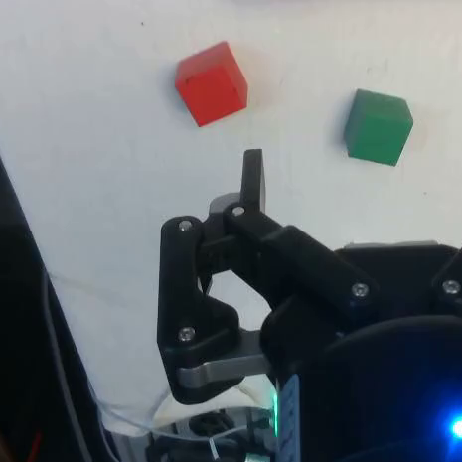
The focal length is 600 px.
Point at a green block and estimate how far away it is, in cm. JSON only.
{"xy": [380, 125], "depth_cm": 55.5}
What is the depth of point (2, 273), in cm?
170.8
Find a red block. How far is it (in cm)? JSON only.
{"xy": [212, 85], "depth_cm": 53.8}
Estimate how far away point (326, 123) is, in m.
0.616
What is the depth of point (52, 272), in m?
0.744
